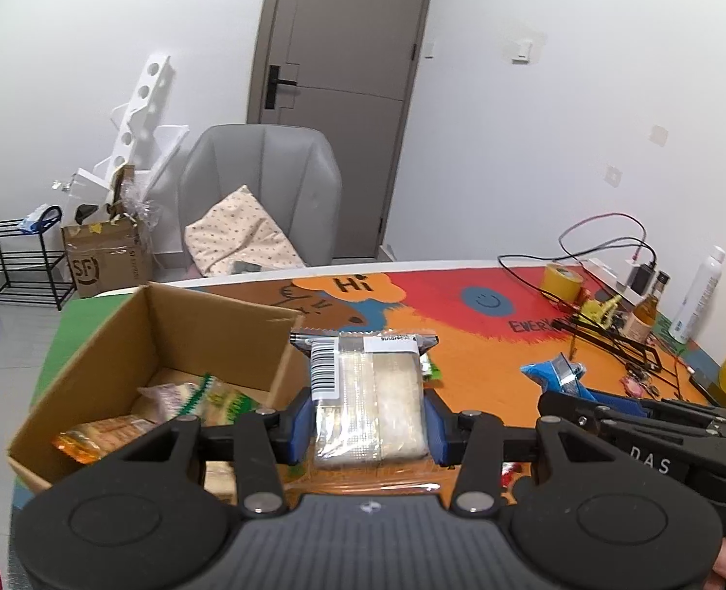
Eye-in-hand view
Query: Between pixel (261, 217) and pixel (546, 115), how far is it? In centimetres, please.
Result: Around 100.1 centimetres.
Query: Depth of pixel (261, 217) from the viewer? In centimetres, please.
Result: Around 99.3 centimetres.
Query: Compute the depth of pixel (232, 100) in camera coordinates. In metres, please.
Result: Around 1.547 metres.
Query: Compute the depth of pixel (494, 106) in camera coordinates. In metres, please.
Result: Around 1.257 metres.
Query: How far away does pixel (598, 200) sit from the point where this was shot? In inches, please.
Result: Around 34.9 inches.
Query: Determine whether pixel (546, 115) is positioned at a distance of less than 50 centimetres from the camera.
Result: Nope.
